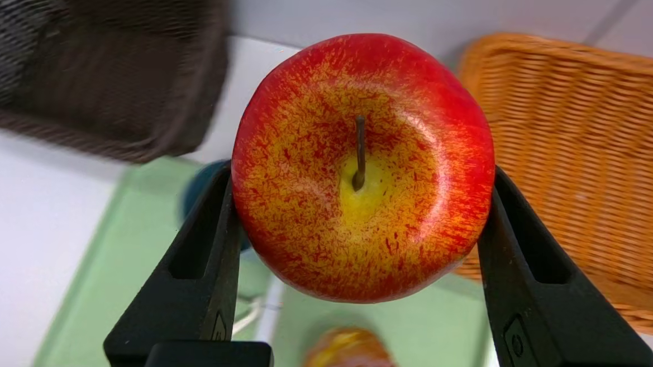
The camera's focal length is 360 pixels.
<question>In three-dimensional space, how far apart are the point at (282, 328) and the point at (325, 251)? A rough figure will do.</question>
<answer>270 millimetres</answer>
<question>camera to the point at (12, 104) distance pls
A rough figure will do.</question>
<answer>407 millimetres</answer>
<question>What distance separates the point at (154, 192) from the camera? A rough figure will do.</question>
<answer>382 millimetres</answer>
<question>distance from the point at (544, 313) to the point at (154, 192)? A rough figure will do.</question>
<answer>385 millimetres</answer>
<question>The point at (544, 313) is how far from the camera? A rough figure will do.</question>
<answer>71 millimetres</answer>
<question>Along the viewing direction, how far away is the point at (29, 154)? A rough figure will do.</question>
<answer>412 millimetres</answer>
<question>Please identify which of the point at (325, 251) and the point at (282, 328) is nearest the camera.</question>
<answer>the point at (325, 251)</answer>
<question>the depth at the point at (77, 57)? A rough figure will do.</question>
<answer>437 millimetres</answer>
